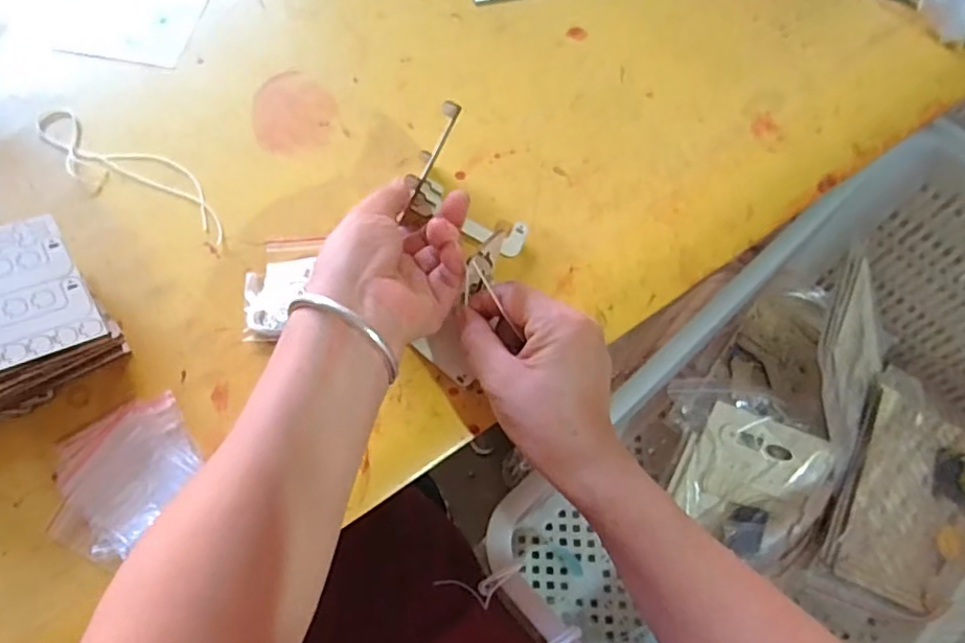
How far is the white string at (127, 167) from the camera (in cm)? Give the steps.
Opposite edges: (37, 126), (222, 224)
Physical size ≈ 16.5 cm
Size in the image = √((222 - 37)² + (224 - 126)²) = 209 px
Focal length ≈ 620 px
Depth = focal length × physical size / size in the image = 620 × 16.5 / 209 = 48.9 cm
